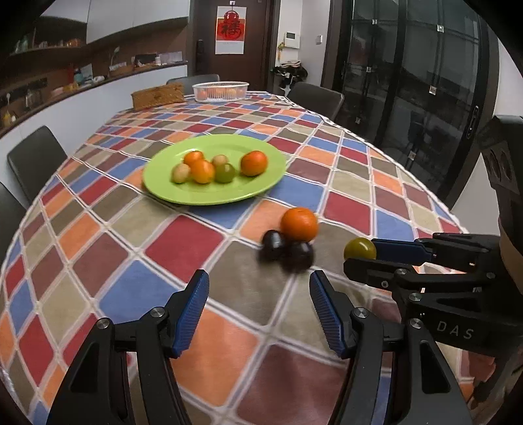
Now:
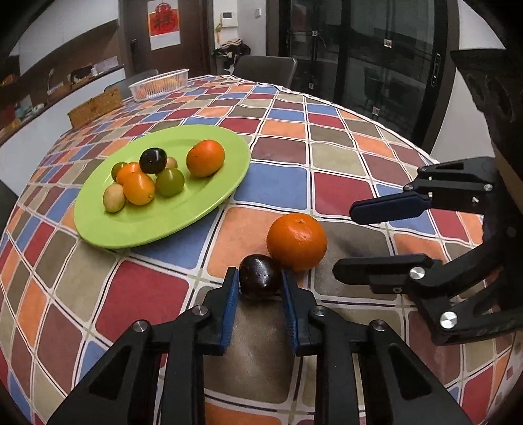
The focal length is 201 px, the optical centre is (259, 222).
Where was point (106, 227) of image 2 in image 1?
[171, 189]
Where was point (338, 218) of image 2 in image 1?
[337, 223]
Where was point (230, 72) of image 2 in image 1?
[285, 93]
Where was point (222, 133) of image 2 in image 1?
[268, 148]
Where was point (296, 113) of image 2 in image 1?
[331, 144]
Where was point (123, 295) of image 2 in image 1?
[174, 235]
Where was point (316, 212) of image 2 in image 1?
[322, 216]
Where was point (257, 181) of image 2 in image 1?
[287, 188]
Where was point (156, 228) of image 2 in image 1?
[211, 198]
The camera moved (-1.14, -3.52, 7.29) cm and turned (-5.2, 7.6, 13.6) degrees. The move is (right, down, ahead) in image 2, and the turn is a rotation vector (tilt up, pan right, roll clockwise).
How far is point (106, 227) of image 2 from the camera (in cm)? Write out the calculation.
Match in image 1: (171, 189)
Lens distortion: too large to triangulate
Depth by eye ≈ 14.6 cm
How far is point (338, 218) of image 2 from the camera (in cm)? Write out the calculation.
Match in image 1: (337, 223)
Lens distortion: small
Corrected for the turn = (337, 223) rotated by (5.2, -7.6, -13.6) degrees = (304, 190)
Disparity in x = 304 - 338 = -34 px
Pixels from centre = 304 - 259 = 45 px
Depth = (focal length * move right - pixels from centre * move ahead) / disparity = (201 * (-1.14) - 45 * 7.29) / (-34) = (-229.14 - 328.05) / (-34) = -557.19 / (-34) = 16.4 cm
